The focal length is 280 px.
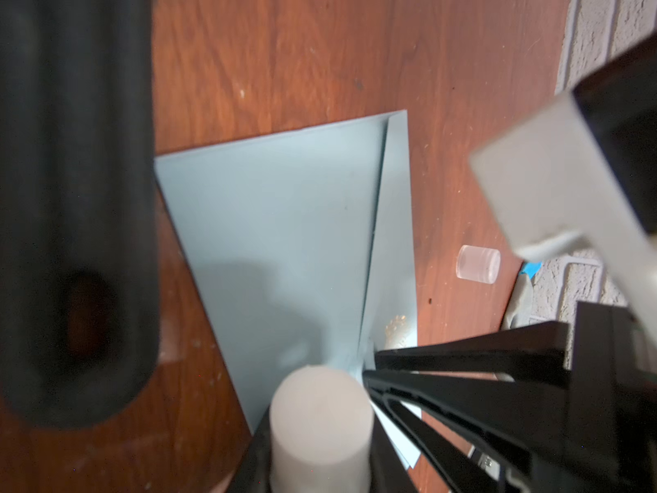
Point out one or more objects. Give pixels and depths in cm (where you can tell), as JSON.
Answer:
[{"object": "white glue stick", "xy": [320, 410], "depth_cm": 6.3}, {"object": "clear cap", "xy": [478, 263]}]

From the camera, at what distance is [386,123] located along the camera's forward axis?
0.12 metres

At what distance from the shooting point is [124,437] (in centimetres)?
6.3

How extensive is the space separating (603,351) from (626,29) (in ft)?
1.99

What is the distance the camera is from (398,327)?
0.16m

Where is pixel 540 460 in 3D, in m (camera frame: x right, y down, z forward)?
(0.055, 0.051, 0.071)

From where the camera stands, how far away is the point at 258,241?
83 mm

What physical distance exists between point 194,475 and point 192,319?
1.76 inches

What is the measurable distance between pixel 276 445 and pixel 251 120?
0.253 ft

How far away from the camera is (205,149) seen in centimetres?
6.9

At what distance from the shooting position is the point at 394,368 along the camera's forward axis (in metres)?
0.14

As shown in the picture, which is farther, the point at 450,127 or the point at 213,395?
the point at 450,127

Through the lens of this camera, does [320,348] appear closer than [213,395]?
No

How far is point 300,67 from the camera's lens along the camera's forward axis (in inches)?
3.49

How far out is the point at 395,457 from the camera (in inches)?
2.67

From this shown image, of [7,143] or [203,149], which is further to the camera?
[203,149]

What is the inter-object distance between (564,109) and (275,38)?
72 mm

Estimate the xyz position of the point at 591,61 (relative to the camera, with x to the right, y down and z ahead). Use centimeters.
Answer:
(42.3, -27.8, 47.1)
